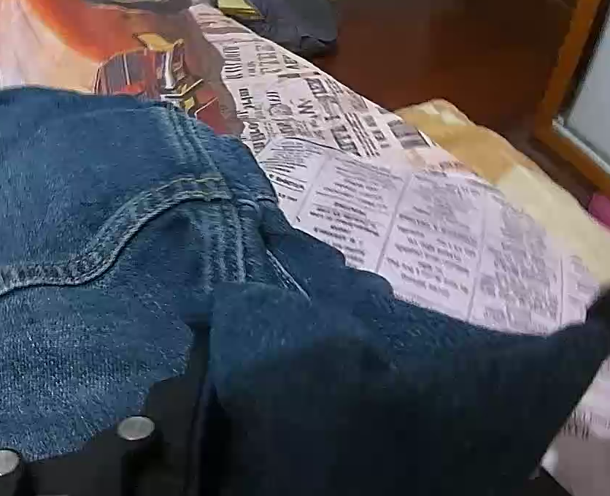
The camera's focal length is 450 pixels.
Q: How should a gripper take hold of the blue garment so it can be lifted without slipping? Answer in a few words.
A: Pinch a thick seam firmly
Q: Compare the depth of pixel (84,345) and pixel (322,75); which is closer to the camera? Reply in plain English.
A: Pixel (84,345) is nearer the lens.
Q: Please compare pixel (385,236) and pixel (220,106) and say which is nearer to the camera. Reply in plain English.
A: I'd say pixel (385,236).
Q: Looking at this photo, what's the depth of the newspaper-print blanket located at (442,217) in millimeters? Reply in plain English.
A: That's 227 millimetres.
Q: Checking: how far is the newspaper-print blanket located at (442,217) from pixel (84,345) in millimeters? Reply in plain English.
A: That's roughly 182 millimetres.
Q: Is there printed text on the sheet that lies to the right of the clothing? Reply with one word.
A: Yes
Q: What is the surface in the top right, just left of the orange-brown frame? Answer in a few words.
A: A dark reddish-brown floor
